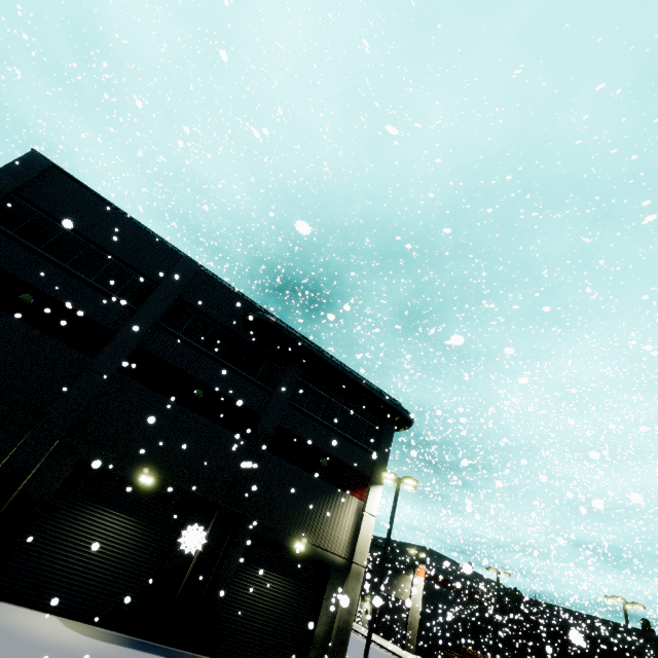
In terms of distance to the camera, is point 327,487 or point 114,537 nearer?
point 114,537

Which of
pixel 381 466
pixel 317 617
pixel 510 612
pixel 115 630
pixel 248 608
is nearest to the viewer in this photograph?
pixel 115 630

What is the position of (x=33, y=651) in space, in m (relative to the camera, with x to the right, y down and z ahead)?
(-7.78, 8.49, 8.66)

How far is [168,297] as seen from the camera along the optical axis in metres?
16.8

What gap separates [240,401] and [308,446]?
13250mm

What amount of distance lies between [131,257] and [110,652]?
1546 centimetres

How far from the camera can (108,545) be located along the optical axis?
12852 millimetres

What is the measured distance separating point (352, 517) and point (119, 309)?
16.4 meters

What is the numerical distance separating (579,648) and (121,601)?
48.8 meters

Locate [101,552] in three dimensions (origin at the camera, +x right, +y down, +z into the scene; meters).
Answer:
(-8.77, 8.61, 12.67)

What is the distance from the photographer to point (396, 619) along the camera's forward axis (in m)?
42.4

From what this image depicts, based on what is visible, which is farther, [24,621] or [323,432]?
[323,432]

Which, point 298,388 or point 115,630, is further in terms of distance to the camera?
point 298,388

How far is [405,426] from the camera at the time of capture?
22.4 metres

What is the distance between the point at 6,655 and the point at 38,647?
1.09 m

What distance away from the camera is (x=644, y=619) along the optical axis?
222 ft

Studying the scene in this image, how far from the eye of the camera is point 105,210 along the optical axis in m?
16.7

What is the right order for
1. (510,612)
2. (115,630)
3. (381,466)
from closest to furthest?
1. (115,630)
2. (381,466)
3. (510,612)

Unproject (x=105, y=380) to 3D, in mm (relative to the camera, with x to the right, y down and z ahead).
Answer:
(-9606, 2230, 14133)

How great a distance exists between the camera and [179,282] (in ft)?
57.2

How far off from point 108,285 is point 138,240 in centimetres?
297

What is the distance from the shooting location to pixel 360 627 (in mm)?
42438

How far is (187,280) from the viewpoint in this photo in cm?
1772
